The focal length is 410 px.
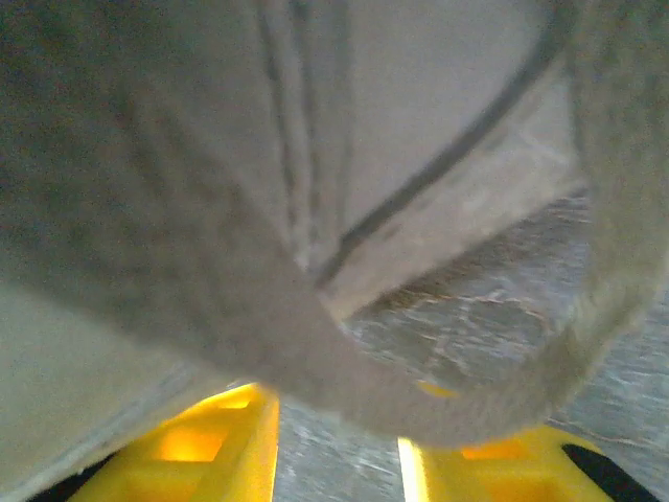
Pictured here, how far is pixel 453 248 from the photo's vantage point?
9.8 cm

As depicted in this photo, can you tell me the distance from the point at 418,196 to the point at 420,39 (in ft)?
0.111

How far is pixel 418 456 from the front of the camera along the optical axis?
7.0 cm

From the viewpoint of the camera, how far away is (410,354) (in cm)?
10.6

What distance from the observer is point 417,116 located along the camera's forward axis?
0.092 metres

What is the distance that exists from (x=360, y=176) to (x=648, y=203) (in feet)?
0.196

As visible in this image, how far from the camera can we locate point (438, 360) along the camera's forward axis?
10.4 centimetres

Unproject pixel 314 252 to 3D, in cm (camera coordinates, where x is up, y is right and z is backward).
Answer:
(-0.1, -0.6, -10.5)

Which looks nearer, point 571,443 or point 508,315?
point 571,443

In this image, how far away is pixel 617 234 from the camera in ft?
0.275

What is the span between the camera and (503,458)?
0.203 feet

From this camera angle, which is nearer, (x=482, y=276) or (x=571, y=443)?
(x=571, y=443)

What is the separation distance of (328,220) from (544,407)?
6.7cm

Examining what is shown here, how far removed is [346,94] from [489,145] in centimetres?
3.4

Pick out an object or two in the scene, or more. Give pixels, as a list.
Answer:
- sneaker (210, 157)

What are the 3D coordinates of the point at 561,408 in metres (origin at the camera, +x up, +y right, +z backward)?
(-0.037, 0.051, -0.093)

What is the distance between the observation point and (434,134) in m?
0.093
